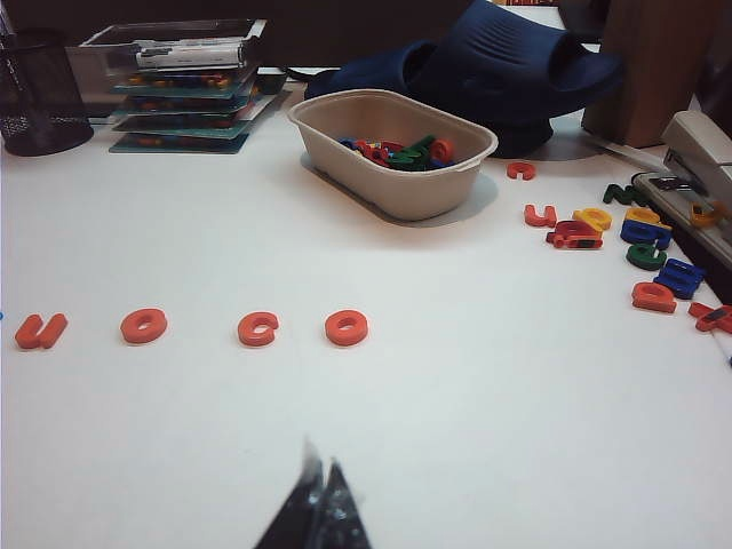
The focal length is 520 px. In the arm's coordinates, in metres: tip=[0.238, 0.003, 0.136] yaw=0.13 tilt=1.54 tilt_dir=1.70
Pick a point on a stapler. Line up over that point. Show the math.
Stapler: at (698, 142)
Going straight down, the gripper lands: below the image
Gap right in the image ≈ 0.233 m
Gap up in the image ≈ 0.304 m
Image right, in the arm's axes = (cos(yaw), sin(yaw)) = (cos(0.13), sin(0.13)) = (0.992, 0.130)
Image up, in the arm's axes = (-sin(yaw), cos(yaw)) = (-0.130, 0.992)
Move = gap right * image right + gap up * image up = 0.233 * (0.992, 0.130) + 0.304 * (-0.130, 0.992) = (0.192, 0.332) m
New position = tip + move = (0.238, 0.003) + (0.192, 0.332) = (0.430, 0.335) m
Distance to move = sqrt(0.192^2 + 0.332^2) = 0.384 m
Lined up before moving (within 0.02 m)? 0.384 >= 0.02, so no
